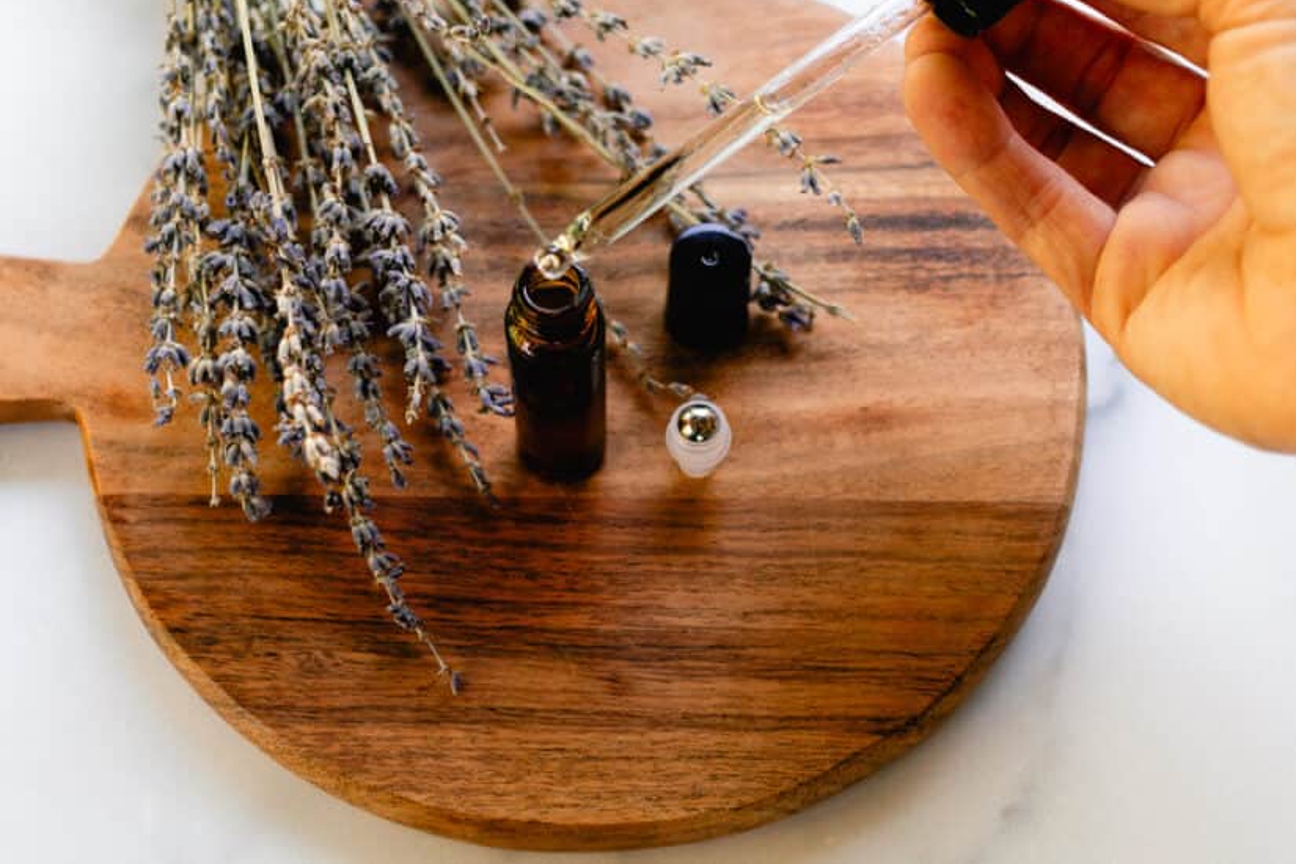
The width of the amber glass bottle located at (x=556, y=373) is 0.7 inches.
